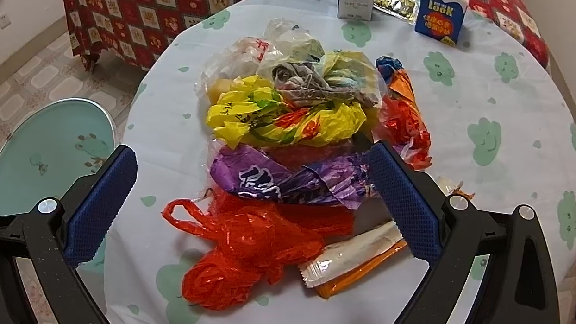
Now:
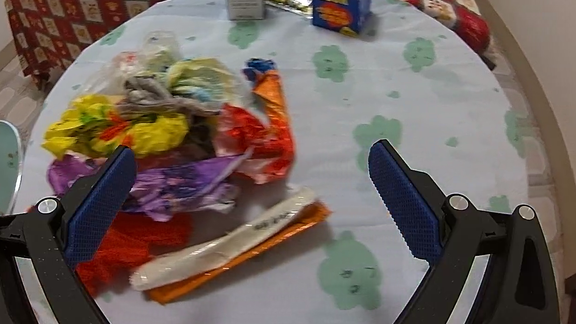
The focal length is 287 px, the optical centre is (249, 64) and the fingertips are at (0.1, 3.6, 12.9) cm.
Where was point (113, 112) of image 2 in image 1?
[284, 98]
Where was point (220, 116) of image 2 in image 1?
[379, 107]
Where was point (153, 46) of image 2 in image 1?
[298, 34]
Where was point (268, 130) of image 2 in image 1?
[419, 122]
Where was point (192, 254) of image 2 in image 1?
[366, 241]
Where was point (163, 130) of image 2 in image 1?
[347, 118]
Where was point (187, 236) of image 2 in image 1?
[352, 225]
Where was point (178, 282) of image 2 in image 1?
[350, 271]
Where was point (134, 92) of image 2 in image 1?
[293, 78]
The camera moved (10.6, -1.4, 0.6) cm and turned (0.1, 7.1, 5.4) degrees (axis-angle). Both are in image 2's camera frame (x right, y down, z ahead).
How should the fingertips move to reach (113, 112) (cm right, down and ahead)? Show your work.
In image 1: (284, 98)
Lens distortion: too large to triangulate
Estimated depth ≈ 20.0 cm
Right of the camera ≈ -10.4 cm
Down from the camera ≈ 3.7 cm
From the fingertips = (right, down, depth) − fingertips = (-10.4, 3.7, 20.0) − (0.1, 3.6, 12.9) = (-10.5, 0.1, 7.1) cm
Would the fingertips close on that exact spot? no
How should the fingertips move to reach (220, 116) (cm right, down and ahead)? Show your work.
In image 1: (379, 107)
Lens distortion: too large to triangulate
Estimated depth ≈ 22.4 cm
Right of the camera = (x − centre x) × depth ÷ focal length = (220 − 249) × 22.4 ÷ 287 = -2.3 cm
Down from the camera = (y − centre y) × depth ÷ focal length = (116 − 64) × 22.4 ÷ 287 = 4.1 cm
From the fingertips = (right, down, depth) − fingertips = (-2.3, 4.1, 22.4) − (0.1, 3.6, 12.9) = (-2.4, 0.5, 9.5) cm
Would the fingertips close on that exact spot? no
